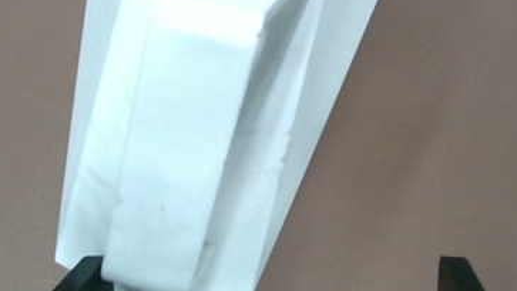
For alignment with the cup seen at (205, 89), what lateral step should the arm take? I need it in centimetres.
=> Measured sideways from the fingers, the position of the cup seen at (205, 89) is 1.4 cm left.
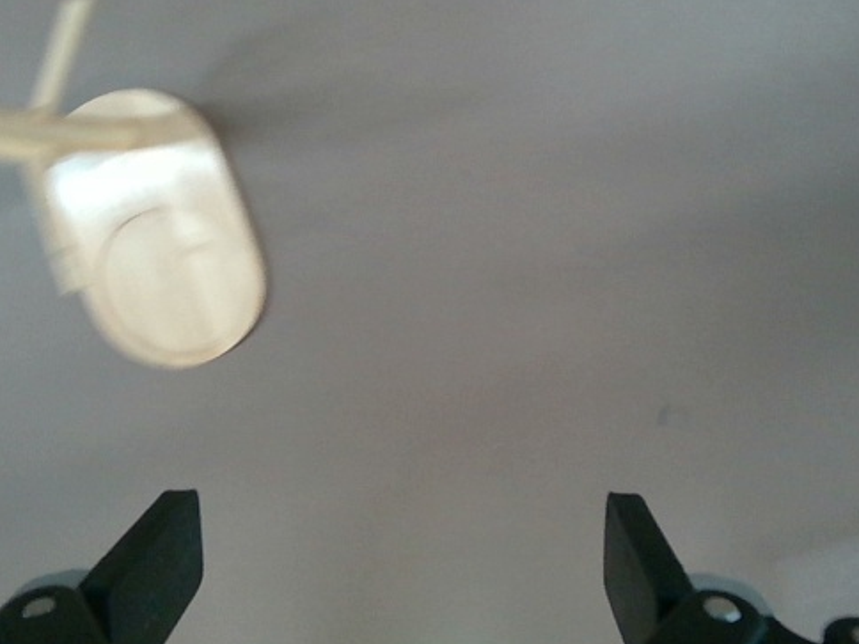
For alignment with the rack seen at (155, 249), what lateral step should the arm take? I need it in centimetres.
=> Measured sideways from the fingers, the position of the rack seen at (155, 249) is 21.8 cm left.
